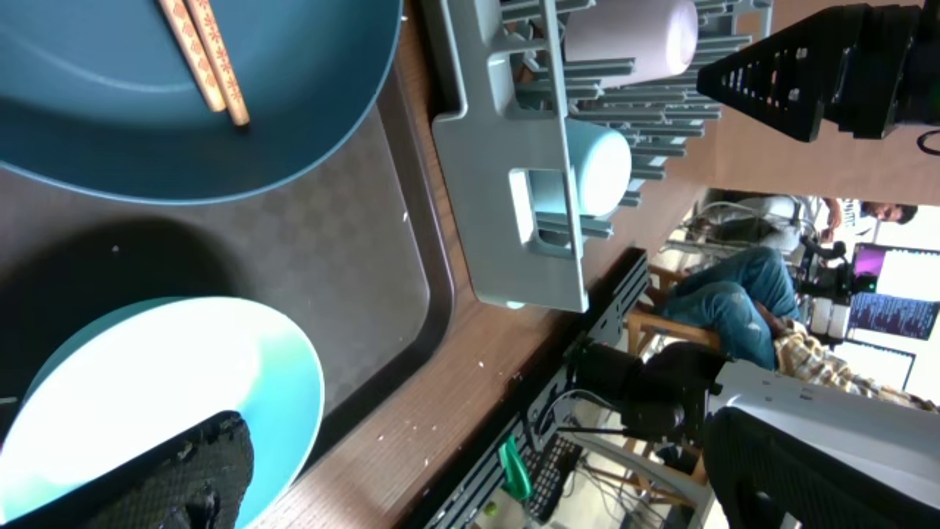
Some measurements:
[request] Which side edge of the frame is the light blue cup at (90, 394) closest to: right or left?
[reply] left
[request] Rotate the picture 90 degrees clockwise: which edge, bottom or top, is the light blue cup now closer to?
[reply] top
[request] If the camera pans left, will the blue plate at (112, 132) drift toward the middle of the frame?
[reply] yes
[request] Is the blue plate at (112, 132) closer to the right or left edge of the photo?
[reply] left
